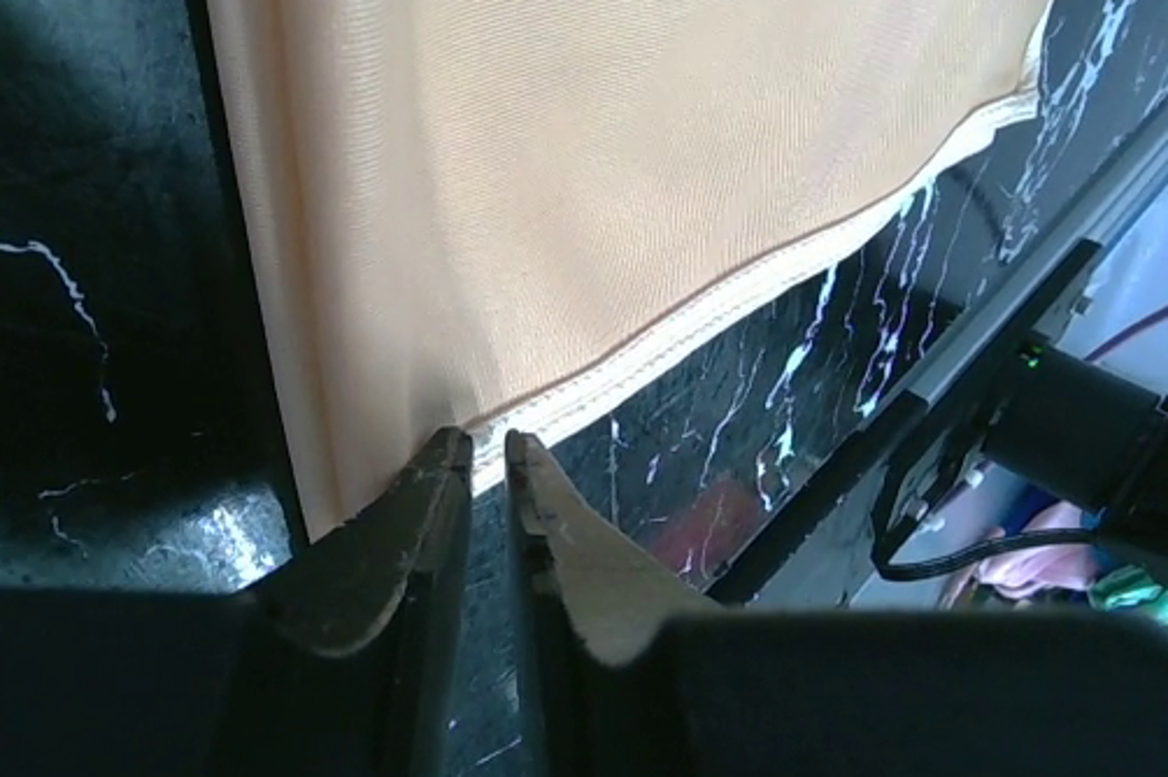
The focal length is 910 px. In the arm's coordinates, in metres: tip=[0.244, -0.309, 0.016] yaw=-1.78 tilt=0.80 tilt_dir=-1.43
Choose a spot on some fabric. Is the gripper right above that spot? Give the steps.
Fabric: pixel (594, 50)
Going straight down, the gripper lands at: (473, 444)
Offset right in the picture ≈ 0.029 m
Offset up in the picture ≈ 0.058 m
Picture right, in the arm's axes = (cos(yaw), sin(yaw)) = (cos(-1.78), sin(-1.78)) = (-0.208, -0.978)
Picture up, in the arm's axes = (-sin(yaw), cos(yaw)) = (0.978, -0.208)
Move = offset right · picture right + offset up · picture up = 0.029 · (-0.208, -0.978) + 0.058 · (0.978, -0.208) = (0.051, -0.040) m
Goal = tip + move = (0.244, -0.309) + (0.051, -0.040) = (0.295, -0.349) m
Distance to move = √(0.051² + (-0.040)²) = 0.065 m
Lined up (within 0.02 m)? 0.065 ≥ 0.02, so no
